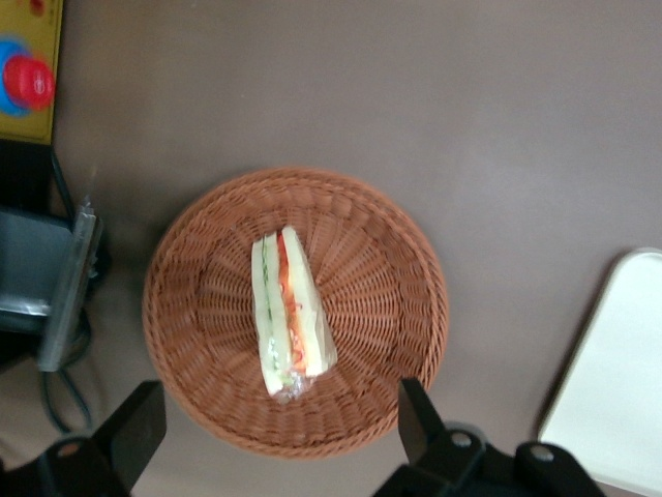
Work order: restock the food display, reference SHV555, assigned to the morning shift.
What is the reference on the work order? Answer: The work order's reference is SHV555.
Camera-to-spot at pixel [484, 87] range? Use a full sentence. Answer: Along the camera's viewing axis, the spot at pixel [484, 87] is 0.398 metres out.
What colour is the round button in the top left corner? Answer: The button is red.
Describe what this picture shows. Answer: A robot's black gripper is above a grey surface with a wrapped sandwich in a round woven basket, a white flat object to the right and some equipment with a cable to the left.
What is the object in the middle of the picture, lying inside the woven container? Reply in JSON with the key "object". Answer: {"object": "wrapped sandwich"}
